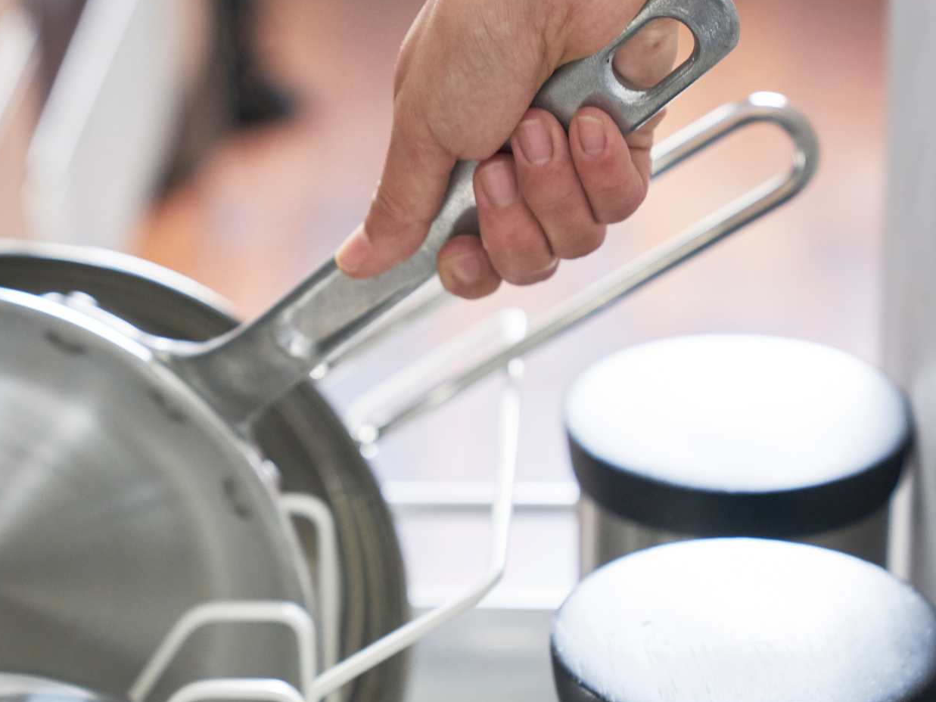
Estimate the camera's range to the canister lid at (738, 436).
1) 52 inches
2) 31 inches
2)

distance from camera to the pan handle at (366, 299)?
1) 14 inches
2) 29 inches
2)

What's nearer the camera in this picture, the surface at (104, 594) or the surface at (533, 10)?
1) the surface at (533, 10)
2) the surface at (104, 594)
1)

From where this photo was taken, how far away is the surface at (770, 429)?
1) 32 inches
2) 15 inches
1)

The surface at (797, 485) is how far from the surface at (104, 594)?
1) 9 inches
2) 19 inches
1)

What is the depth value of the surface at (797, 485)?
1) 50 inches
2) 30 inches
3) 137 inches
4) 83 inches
2)

